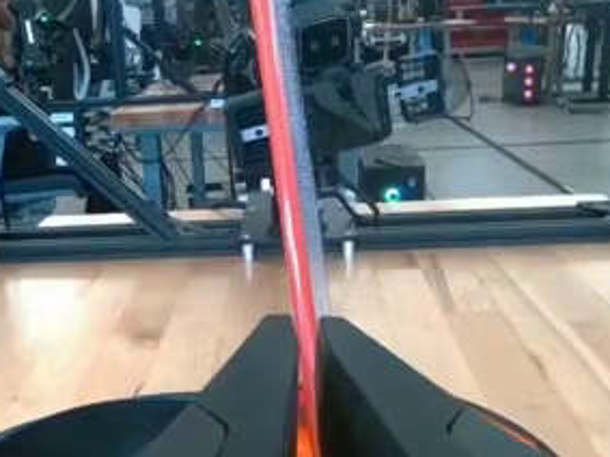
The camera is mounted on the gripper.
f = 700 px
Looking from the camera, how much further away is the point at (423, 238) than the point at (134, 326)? The point at (423, 238) is 17.1 centimeters farther back.
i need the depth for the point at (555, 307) Depth: 60.4 centimeters.
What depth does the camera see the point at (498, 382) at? About 49.5 centimeters from the camera.
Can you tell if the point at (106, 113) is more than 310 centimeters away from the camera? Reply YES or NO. NO
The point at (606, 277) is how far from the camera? That's 66.0 centimeters.
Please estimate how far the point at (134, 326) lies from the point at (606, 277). That's roughly 42.8 centimeters.
